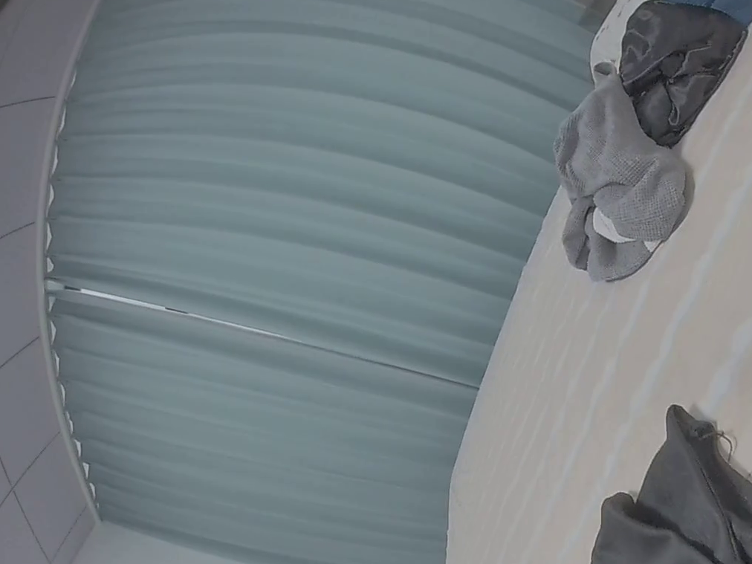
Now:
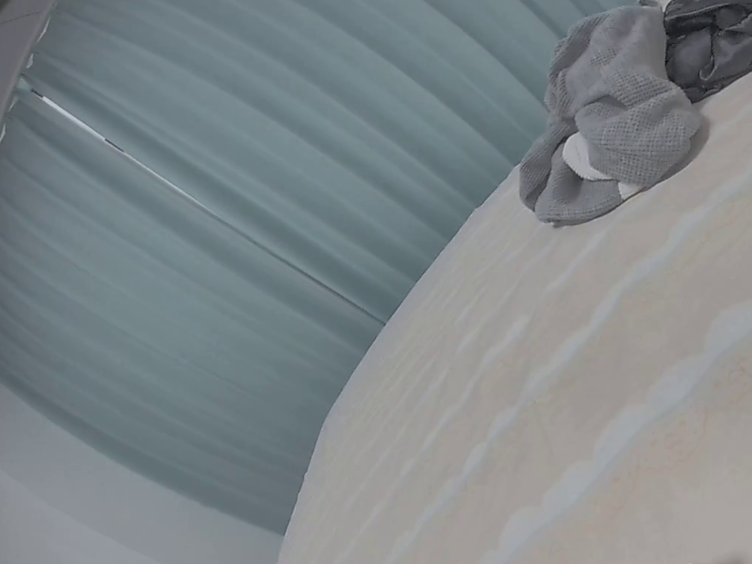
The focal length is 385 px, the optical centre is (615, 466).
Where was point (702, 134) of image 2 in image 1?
[689, 185]
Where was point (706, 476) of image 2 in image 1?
[746, 427]
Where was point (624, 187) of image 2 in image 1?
[648, 243]
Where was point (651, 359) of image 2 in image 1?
[703, 370]
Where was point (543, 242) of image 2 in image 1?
[603, 297]
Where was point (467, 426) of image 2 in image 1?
[597, 445]
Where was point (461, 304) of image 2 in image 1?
[553, 358]
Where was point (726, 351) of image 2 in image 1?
[741, 354]
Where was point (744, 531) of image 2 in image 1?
out of view
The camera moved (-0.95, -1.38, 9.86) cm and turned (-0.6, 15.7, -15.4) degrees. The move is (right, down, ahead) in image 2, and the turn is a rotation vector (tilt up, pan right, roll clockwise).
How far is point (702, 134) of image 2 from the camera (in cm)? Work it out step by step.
Match in image 1: (689, 185)
Lens distortion: too large to triangulate
Depth by eye ~ 21.4 cm
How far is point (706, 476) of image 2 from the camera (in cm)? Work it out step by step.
Match in image 1: (746, 427)
Lens distortion: small
Without the rotation = (746, 427) rotated by (0.6, -15.7, 15.4) degrees = (643, 446)
Shift in x = 643 - 706 = -63 px
Pixels from centre = 643 - 615 = 28 px
Depth = (focal length * move right - pixels from centre * move ahead) / shift = (385 * (-0.95) - 28 * 9.86) / (-63) = (-365.75 - 276.08) / (-63) = -641.83 / (-63) = 10.2 cm
